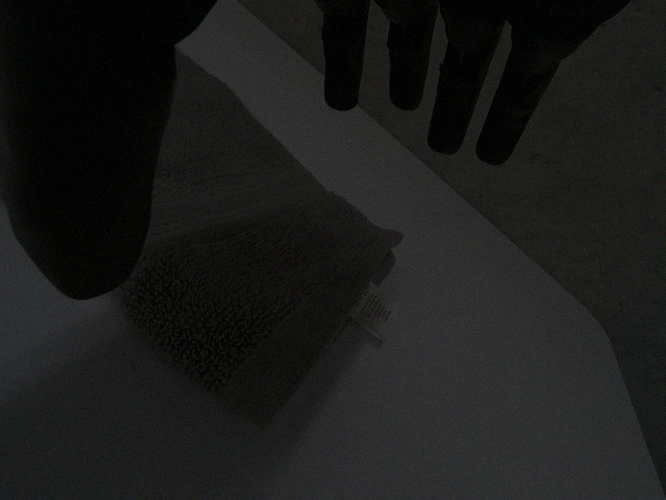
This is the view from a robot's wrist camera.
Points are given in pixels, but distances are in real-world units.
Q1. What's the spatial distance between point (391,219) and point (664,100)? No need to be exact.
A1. 36 cm

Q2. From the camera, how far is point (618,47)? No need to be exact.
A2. 48 cm

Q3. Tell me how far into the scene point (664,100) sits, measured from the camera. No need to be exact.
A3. 48 cm

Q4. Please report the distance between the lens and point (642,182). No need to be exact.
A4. 52 cm

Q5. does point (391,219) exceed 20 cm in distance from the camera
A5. yes

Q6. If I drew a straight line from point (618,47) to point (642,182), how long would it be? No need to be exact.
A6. 17 cm

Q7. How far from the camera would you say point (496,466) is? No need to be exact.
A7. 28 cm

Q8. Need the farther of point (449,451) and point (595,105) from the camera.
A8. point (595,105)

